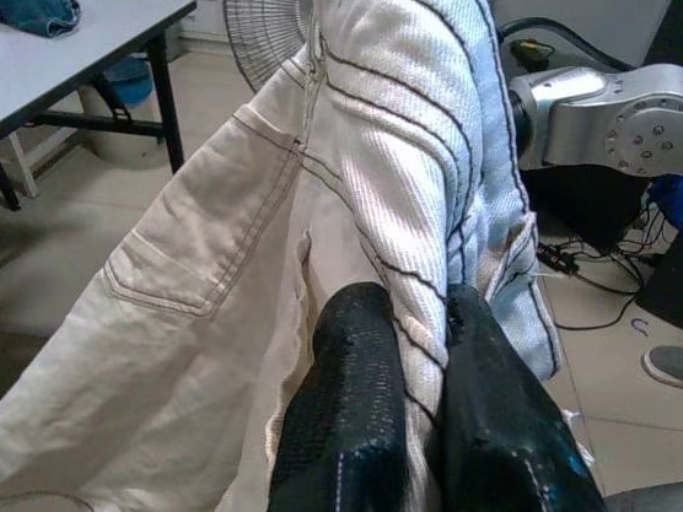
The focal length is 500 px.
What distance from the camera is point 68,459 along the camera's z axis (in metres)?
0.23

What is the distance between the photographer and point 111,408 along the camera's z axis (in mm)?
222

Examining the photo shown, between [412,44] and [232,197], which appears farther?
[232,197]

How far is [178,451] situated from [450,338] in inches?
7.44

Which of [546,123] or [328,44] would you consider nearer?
[328,44]

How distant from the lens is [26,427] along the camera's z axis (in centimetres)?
22.4

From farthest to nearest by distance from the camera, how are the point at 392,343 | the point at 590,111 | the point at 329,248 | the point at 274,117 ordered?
the point at 590,111 → the point at 274,117 → the point at 329,248 → the point at 392,343

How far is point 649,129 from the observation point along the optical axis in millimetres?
284

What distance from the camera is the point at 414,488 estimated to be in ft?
0.21

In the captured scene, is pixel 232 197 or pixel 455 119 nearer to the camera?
pixel 455 119

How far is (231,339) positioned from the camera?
0.21 metres

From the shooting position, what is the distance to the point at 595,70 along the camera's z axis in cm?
31.4

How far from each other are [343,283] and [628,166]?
0.925 feet

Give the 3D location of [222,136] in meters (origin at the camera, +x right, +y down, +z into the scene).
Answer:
(-0.045, -0.045, 0.190)

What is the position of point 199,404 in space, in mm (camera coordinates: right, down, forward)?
(-63, 66, 221)

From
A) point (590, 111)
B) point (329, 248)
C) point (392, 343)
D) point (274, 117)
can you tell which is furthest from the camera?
point (590, 111)

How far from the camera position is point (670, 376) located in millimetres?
1119

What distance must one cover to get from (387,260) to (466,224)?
0.03 m

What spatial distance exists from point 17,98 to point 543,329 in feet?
1.99

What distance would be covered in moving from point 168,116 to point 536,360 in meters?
0.98

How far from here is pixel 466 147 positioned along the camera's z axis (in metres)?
0.09

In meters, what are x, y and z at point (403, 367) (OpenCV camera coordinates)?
(0.009, 0.016, 0.069)

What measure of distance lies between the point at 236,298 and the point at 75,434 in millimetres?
99
